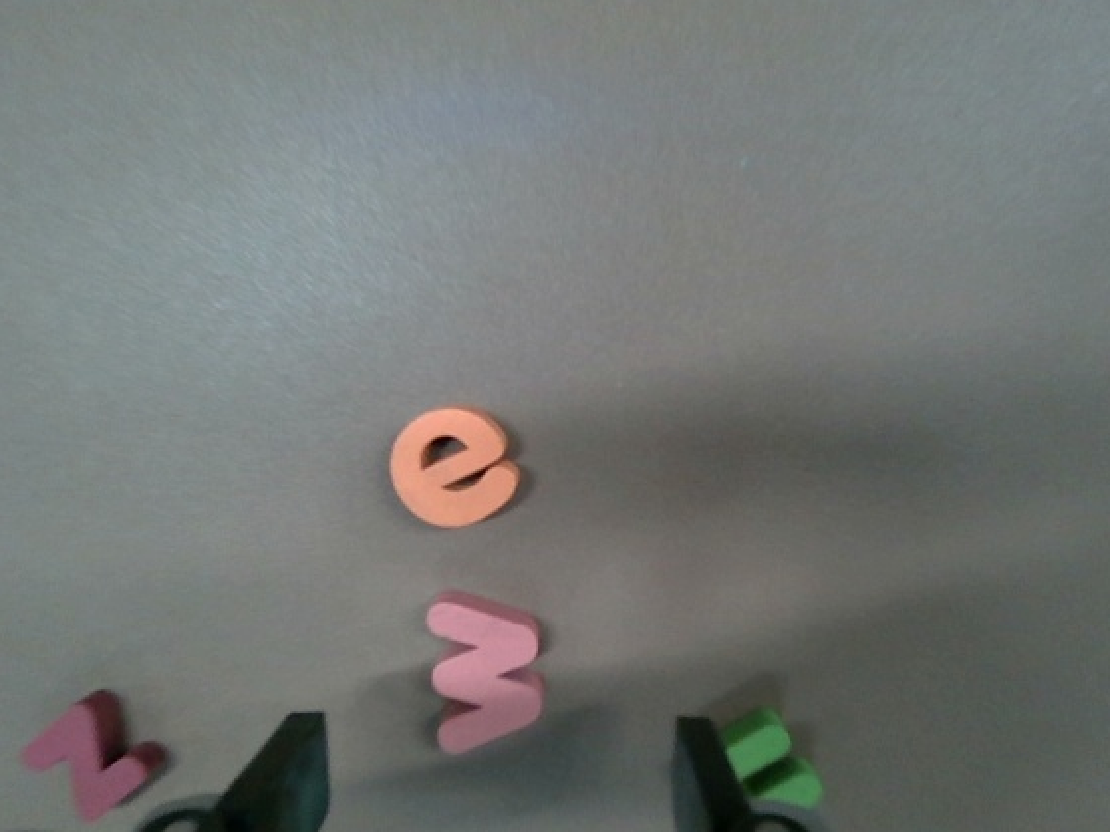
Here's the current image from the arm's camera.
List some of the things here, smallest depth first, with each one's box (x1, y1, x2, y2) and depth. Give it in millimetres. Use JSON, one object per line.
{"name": "pink foam letter", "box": [427, 592, 544, 753], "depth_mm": 173}
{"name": "pink foam letter", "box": [22, 691, 167, 820], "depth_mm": 176}

